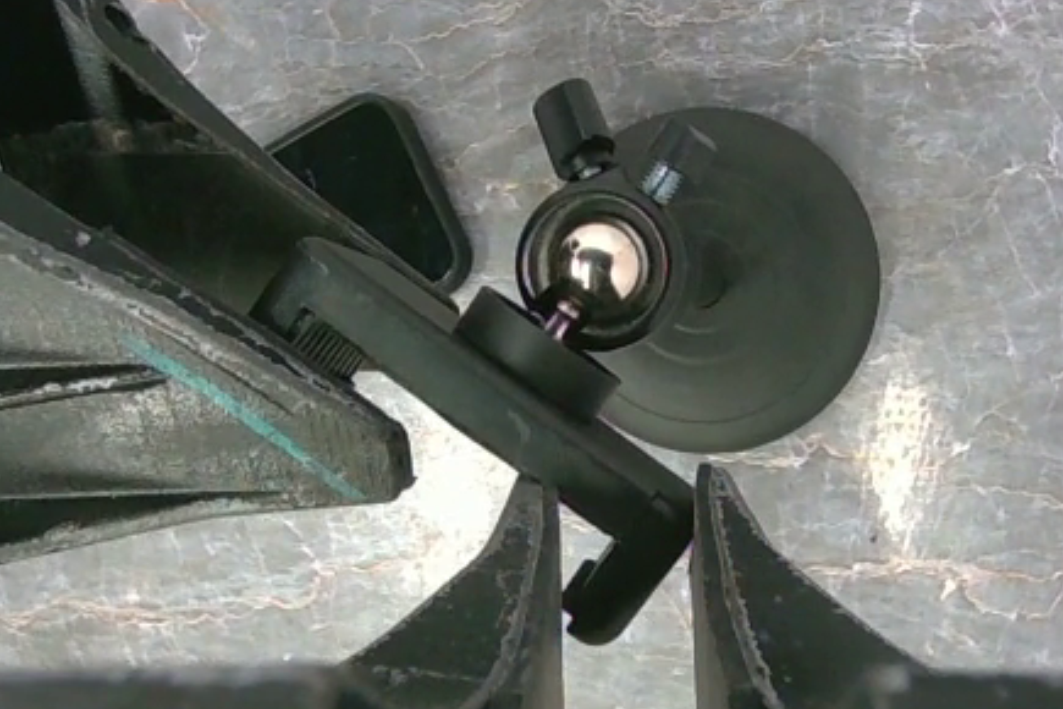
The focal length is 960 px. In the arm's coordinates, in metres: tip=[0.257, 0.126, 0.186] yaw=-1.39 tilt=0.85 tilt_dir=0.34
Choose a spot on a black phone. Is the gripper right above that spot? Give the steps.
Black phone: pixel (365, 157)
Spot straight below the gripper: (732, 403)
Offset right in the picture ≈ -0.126 m
Offset up in the picture ≈ 0.084 m
Picture right, in the arm's axes = (cos(yaw), sin(yaw)) = (cos(-1.39), sin(-1.39)) = (0.180, -0.984)
Picture up, in the arm's axes = (-sin(yaw), cos(yaw)) = (0.984, 0.180)
Move = offset right × picture right + offset up × picture up = -0.126 × (0.180, -0.984) + 0.084 × (0.984, 0.180) = (0.060, 0.139) m
New position = tip + move = (0.257, 0.126) + (0.060, 0.139) = (0.317, 0.265) m
Distance to move = √(0.060² + 0.139²) = 0.151 m
Lined up (within 0.02 m)? 0.151 ≥ 0.02, so no
